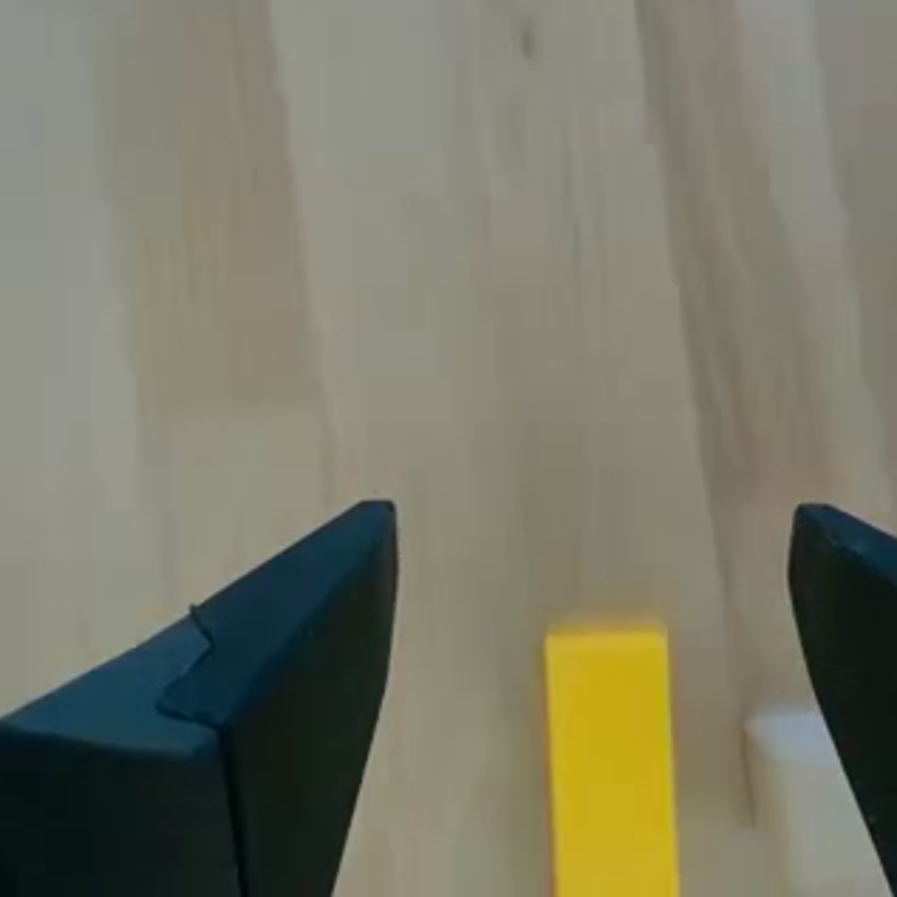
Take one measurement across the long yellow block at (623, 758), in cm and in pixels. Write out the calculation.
Actual size ≈ 3.4 cm
Edges: (546, 762), (674, 757)
Apparent size = √((674 - 546)² + (762 - 757)²) = 128 px
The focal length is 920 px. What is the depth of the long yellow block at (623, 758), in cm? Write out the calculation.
Distance = focal length × actual size / apparent size = 920 × 3.4 / 128 = 24.4 cm
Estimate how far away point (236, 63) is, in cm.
25.1
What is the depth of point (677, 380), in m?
0.257
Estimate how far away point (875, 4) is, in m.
0.264
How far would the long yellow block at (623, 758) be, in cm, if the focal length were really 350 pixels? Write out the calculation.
Distance = focal length × actual size / apparent size = 350 × 3.4 / 128 = 9.3 cm
